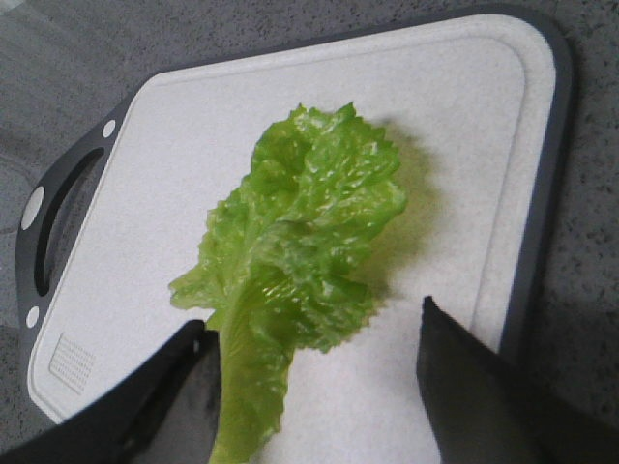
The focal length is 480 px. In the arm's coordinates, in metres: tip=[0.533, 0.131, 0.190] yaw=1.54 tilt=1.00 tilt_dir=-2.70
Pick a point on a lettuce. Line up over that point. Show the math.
Lettuce: at (301, 243)
Spot straight below the gripper: (424, 383)
Gap right in the image ≈ -0.030 m
Gap up in the image ≈ 0.049 m
Image right, in the arm's axes = (cos(yaw), sin(yaw)) = (cos(1.54), sin(1.54)) = (0.031, 1.000)
Image up, in the arm's axes = (-sin(yaw), cos(yaw)) = (-1.000, 0.031)
Move = gap right · image right + gap up · image up = -0.030 · (0.031, 1.000) + 0.049 · (-1.000, 0.031) = (-0.050, -0.028) m
Goal = tip + move = (0.533, 0.131) + (-0.050, -0.028) = (0.483, 0.103) m
Length of the move = √((-0.050)² + (-0.028)²) = 0.057 m
Lined up to begin with (within 0.02 m)? 0.057 ≥ 0.02, so no
